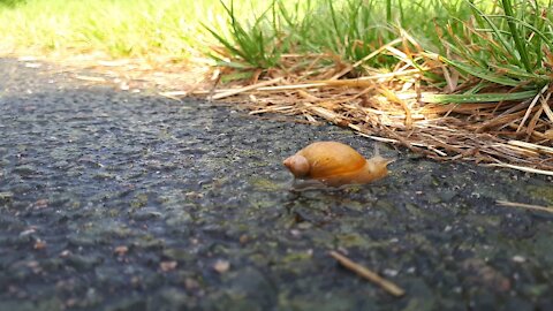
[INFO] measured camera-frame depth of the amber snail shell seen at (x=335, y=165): 15.3 cm
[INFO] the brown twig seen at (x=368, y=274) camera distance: 12.1 cm
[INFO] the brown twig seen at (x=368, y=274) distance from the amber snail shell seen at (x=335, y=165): 3.6 cm
